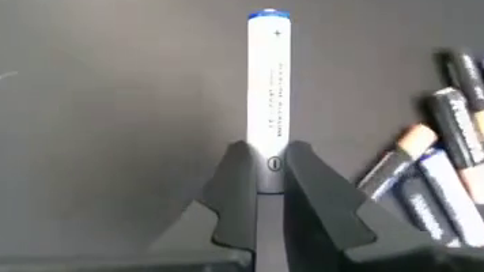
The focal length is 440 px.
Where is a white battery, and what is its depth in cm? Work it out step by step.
Location: (268, 104)
Endpoints: (267, 192), (269, 8)
Span in the image = √((269 - 267)² + (192 - 8)²) = 184 px
True span ≈ 4.5 cm
Distance = focal length × true span / span in the image = 440 × 4.5 / 184 = 10.8 cm
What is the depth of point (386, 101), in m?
0.20
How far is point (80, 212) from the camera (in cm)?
17.7
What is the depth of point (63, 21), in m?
0.18
